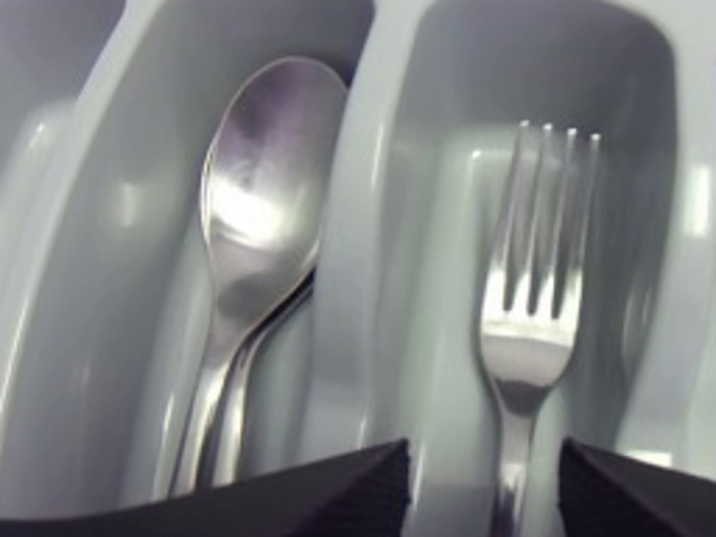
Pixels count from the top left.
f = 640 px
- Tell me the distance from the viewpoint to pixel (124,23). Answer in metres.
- about 0.140 metres
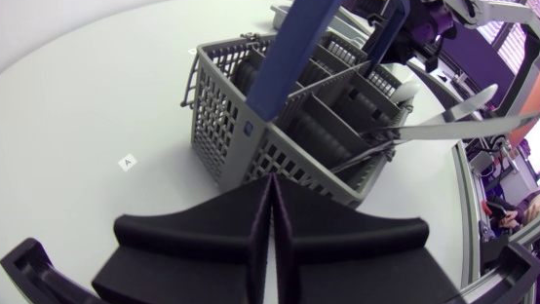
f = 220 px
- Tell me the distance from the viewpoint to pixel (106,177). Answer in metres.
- about 0.174 metres
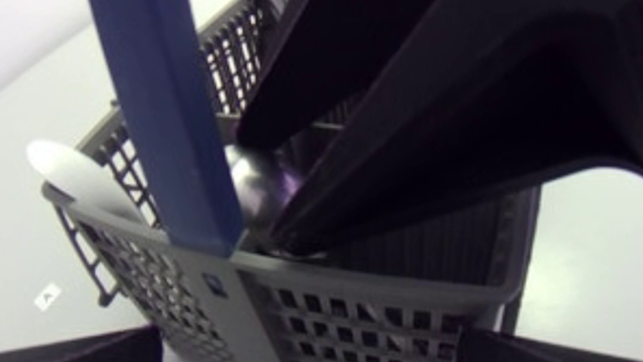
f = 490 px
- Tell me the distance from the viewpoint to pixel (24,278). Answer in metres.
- about 0.281 metres
